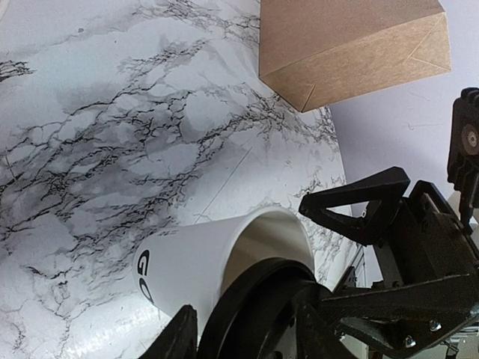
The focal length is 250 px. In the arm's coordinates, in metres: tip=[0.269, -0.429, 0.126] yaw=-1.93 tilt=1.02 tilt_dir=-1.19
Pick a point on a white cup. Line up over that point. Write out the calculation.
White cup: pixel (191, 258)
Going straight down, the gripper lands at: (246, 315)
Offset right in the image: about -0.002 m
Offset up in the image: about 0.022 m
Image right, in the arm's axes = (cos(yaw), sin(yaw)) = (cos(-1.93), sin(-1.93)) = (-0.352, -0.936)
Image up, in the arm's axes = (-sin(yaw), cos(yaw)) = (0.936, -0.352)
Move = offset right * image right + offset up * image up = -0.002 * (-0.352, -0.936) + 0.022 * (0.936, -0.352) = (0.021, -0.006) m
Goal = tip + move = (0.269, -0.429) + (0.021, -0.006) = (0.290, -0.435) m
Distance to move = sqrt(0.021^2 + (-0.006)^2) = 0.022 m
Lined up already (within 0.02 m)? 0.022 >= 0.02, so no
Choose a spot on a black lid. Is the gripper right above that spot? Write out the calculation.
Black lid: pixel (258, 300)
Going straight down, the gripper lands at: (246, 315)
Offset right in the image: about 0.000 m
Offset up in the image: about 0.008 m
Image right, in the arm's axes = (cos(yaw), sin(yaw)) = (cos(-1.93), sin(-1.93)) = (-0.352, -0.936)
Image up, in the arm's axes = (-sin(yaw), cos(yaw)) = (0.936, -0.352)
Move = offset right * image right + offset up * image up = 0.000 * (-0.352, -0.936) + 0.008 * (0.936, -0.352) = (0.007, -0.003) m
Goal = tip + move = (0.269, -0.429) + (0.007, -0.003) = (0.276, -0.432) m
Distance to move = sqrt(0.007^2 + (-0.003)^2) = 0.008 m
Lined up (within 0.02 m)? 0.008 < 0.02, so yes
